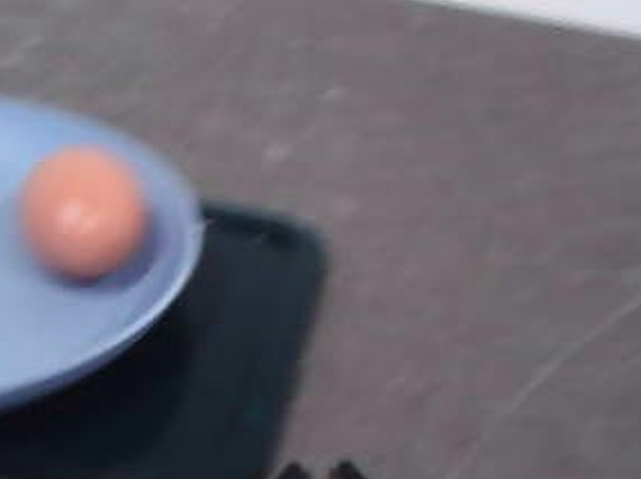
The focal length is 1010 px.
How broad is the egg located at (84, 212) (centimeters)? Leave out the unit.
4.1
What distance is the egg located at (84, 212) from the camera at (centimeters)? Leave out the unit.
34.0
